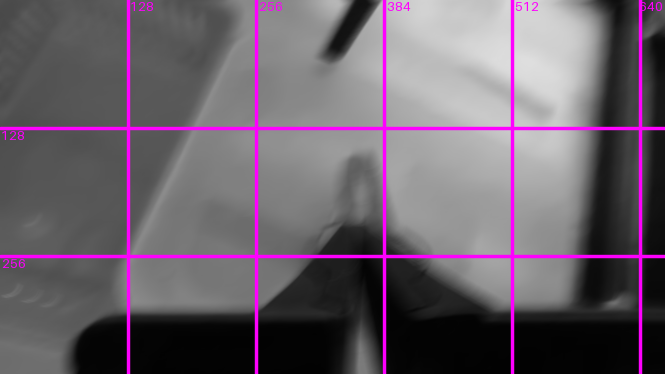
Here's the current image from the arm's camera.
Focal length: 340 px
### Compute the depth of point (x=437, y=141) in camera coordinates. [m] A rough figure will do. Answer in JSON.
{"result_m": 0.24}

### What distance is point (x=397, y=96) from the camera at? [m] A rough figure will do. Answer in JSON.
{"result_m": 0.24}

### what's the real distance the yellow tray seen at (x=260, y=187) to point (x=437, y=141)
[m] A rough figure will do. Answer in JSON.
{"result_m": 0.13}

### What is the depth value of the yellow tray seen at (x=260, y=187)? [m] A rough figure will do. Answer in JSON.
{"result_m": 0.20}

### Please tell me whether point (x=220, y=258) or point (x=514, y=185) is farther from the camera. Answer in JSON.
{"result": "point (x=514, y=185)"}

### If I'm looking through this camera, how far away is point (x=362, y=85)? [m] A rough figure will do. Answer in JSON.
{"result_m": 0.24}

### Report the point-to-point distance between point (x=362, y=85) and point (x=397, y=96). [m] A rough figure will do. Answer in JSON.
{"result_m": 0.03}

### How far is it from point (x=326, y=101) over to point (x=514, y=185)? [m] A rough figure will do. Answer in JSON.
{"result_m": 0.15}

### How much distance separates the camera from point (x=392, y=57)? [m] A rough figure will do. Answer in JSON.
{"result_m": 0.25}

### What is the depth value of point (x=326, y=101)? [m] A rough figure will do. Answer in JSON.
{"result_m": 0.23}

